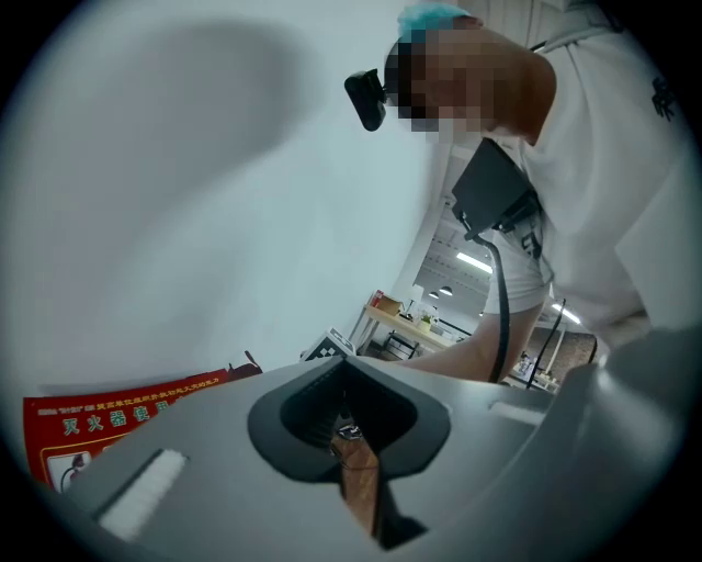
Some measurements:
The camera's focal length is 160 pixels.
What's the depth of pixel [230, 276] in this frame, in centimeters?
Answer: 25.2 cm.
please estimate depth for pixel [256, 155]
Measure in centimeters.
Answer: Pixel [256, 155] sits about 19.5 cm away.
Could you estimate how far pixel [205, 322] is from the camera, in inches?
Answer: Estimated at 9.0 in.
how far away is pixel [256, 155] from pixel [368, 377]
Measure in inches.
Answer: Just about 12.2 in.
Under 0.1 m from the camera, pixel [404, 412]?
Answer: yes
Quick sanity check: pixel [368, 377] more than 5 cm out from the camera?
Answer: yes
